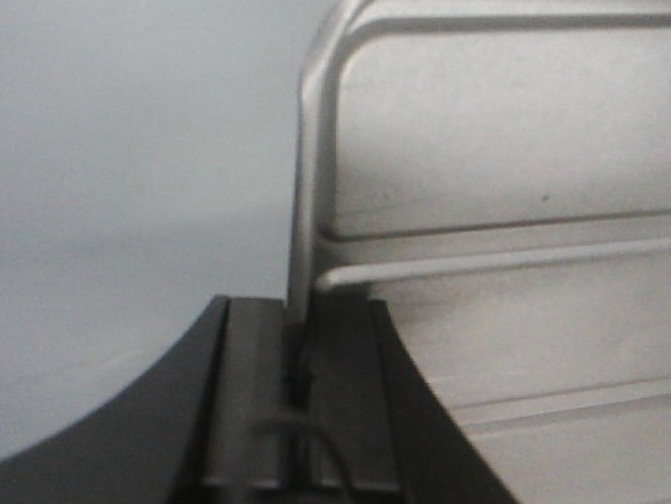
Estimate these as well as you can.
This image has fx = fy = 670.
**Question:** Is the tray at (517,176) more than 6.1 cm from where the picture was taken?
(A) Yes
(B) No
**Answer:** A

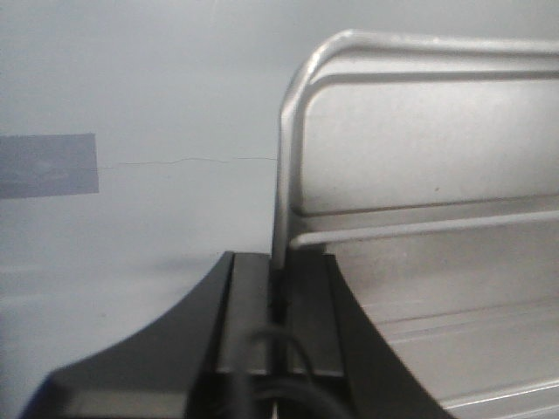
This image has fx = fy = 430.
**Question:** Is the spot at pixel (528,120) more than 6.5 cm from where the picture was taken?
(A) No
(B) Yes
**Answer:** B

